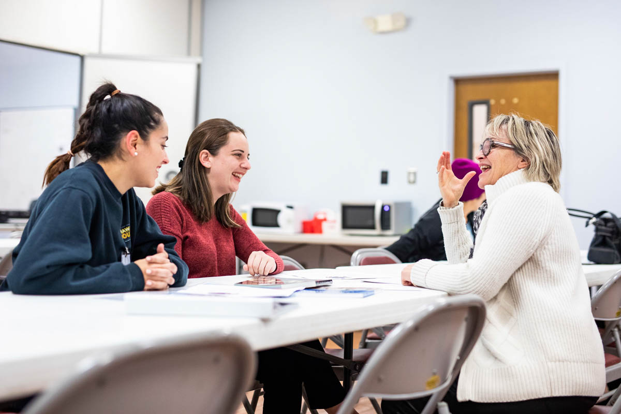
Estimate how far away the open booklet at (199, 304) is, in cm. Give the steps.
Opposite edges: (124, 302), (294, 308)
Physical span ≈ 29.4 cm
Span in the image = √((294 - 124)² + (308 - 302)²) = 170 px
Focal length ≈ 580 px
Distance = focal length · physical span / span in the image = 580 · 29.4 / 170 = 100.3 cm
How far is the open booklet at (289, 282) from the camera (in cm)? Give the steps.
Opposite edges: (245, 280), (327, 285)
Physical span ≈ 21.3 cm
Span in the image = √((327 - 245)² + (285 - 280)²) = 82 px
Distance = focal length · physical span / span in the image = 580 · 21.3 / 82 = 150.7 cm
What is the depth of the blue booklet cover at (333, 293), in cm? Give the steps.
Opposite edges: (296, 291), (374, 293)
Physical span ≈ 17.9 cm
Span in the image = √((374 - 296)² + (293 - 291)²) = 78 px
Distance = focal length · physical span / span in the image = 580 · 17.9 / 78 = 133.1 cm
